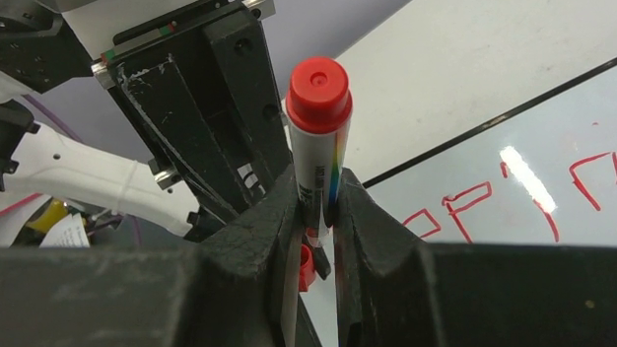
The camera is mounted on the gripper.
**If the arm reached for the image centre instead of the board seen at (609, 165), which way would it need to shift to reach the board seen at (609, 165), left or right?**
Right

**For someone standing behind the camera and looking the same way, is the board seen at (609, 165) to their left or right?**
Right

